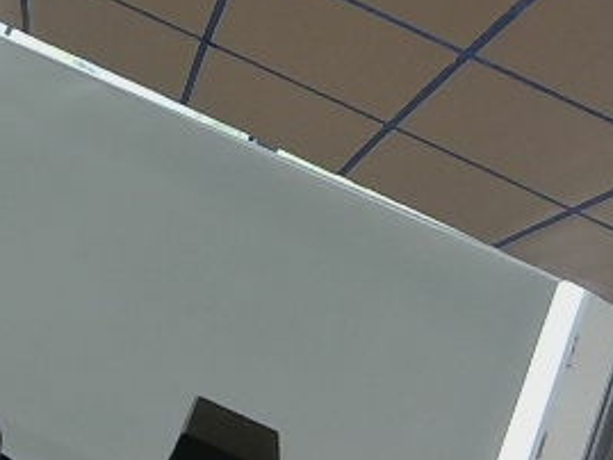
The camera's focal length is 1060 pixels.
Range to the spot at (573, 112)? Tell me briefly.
About 42.5 in from the camera.
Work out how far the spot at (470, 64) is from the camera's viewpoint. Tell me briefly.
About 41.6 in from the camera.
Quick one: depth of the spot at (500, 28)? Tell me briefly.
Approximately 38.4 in.
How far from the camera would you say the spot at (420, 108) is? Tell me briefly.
It's about 46.9 in away.
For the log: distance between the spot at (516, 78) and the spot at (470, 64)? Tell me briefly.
Around 1.8 in.
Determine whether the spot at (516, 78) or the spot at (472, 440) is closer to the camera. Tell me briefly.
The spot at (516, 78), by the look of it.
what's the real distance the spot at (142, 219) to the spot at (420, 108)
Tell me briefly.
I'd say 56.9 in.
